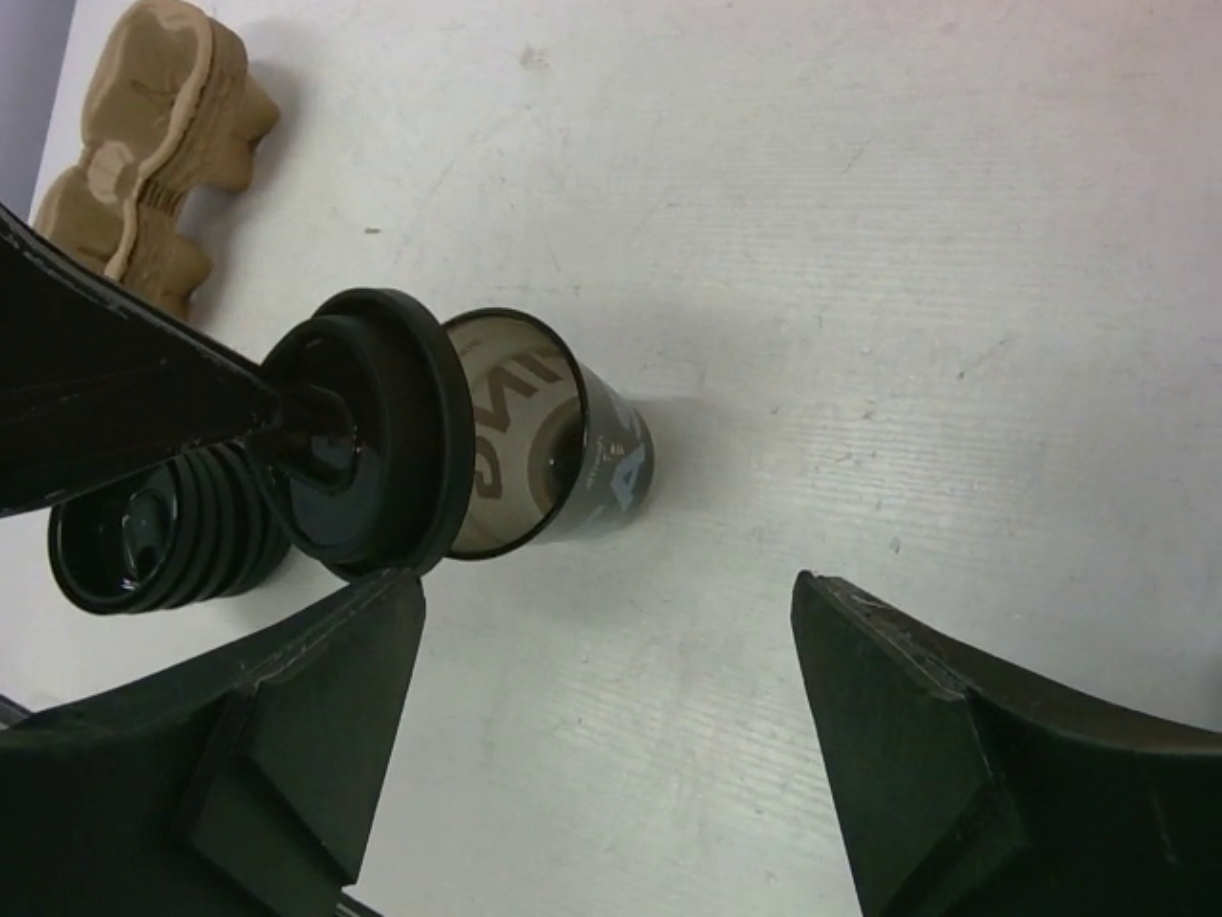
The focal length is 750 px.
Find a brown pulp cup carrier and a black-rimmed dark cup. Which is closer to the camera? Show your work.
Brown pulp cup carrier: at (176, 115), depth: about 41.8 cm
Black-rimmed dark cup: at (575, 495), depth: about 24.5 cm
Compare the depths: 24.5 < 41.8
Closer to the camera: black-rimmed dark cup
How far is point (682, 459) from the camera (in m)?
0.324
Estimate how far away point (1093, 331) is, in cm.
26.0
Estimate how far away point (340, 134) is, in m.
0.453
